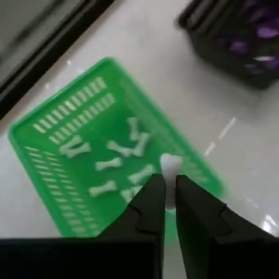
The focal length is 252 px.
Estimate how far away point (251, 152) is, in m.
0.233
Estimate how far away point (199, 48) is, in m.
0.241
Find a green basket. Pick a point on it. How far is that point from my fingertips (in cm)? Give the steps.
Where the fingertips would meet: pixel (170, 185), depth ~ 11.0 cm
Green basket: pixel (55, 123), depth ~ 23.4 cm
Ahead = object depth - fingertip depth = 23.4 - 11.0 = 12.4 cm
Right of the fingertips ~ -9.6 cm
Down from the fingertips ~ -3.6 cm
Straight-line distance = sqrt(ahead**2 + right**2 + down**2) = sqrt(12.4**2 + (-9.6)**2 + (-3.6)**2) = 16.1 cm
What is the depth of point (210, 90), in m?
0.258
